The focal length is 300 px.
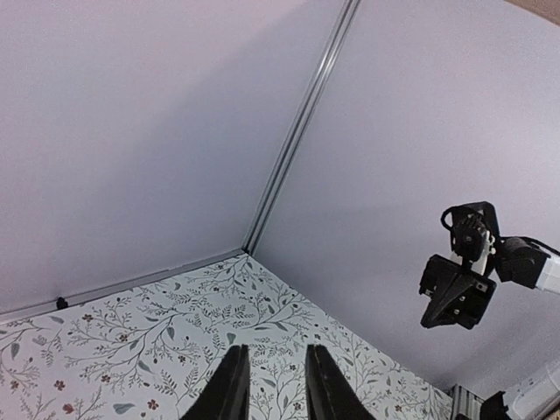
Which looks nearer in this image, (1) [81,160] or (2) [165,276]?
(1) [81,160]

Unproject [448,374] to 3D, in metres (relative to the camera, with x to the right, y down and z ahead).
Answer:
(0.453, 0.445, 0.615)

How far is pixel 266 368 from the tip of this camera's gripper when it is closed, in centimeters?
47.6

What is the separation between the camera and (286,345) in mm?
574

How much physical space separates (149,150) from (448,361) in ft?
2.761

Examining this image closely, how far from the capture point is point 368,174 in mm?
704

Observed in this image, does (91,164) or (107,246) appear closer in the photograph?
(91,164)

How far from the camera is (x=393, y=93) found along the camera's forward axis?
64.7 cm

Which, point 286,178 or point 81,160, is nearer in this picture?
point 81,160

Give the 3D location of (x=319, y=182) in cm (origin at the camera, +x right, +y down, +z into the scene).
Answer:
(11.2, -6.2, 77.7)

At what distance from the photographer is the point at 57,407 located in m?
0.263

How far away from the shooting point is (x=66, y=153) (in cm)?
34.8

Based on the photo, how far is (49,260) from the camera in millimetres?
393

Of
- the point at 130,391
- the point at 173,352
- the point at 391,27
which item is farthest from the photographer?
the point at 391,27

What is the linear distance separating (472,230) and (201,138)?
0.478 metres

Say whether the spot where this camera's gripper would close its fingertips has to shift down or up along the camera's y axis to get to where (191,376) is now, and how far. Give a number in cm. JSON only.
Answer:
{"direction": "down", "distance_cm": 22.8}

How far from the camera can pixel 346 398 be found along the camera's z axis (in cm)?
6.0

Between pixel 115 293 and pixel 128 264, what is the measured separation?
0.220 ft

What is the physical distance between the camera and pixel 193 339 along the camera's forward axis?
497 mm

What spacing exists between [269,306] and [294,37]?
2.033 feet

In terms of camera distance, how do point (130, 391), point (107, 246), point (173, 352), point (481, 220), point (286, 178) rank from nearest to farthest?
1. point (481, 220)
2. point (130, 391)
3. point (173, 352)
4. point (107, 246)
5. point (286, 178)

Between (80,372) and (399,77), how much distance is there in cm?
86.5

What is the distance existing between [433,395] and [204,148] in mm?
769

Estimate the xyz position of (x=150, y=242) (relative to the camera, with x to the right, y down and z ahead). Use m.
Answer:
(-0.261, 0.076, 0.577)

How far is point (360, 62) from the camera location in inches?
26.85

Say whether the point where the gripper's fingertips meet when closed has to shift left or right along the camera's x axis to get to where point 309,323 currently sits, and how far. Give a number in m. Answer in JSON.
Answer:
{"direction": "right", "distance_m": 0.076}

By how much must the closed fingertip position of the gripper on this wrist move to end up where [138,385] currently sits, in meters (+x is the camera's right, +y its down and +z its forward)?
(-0.211, 0.220, 0.270)
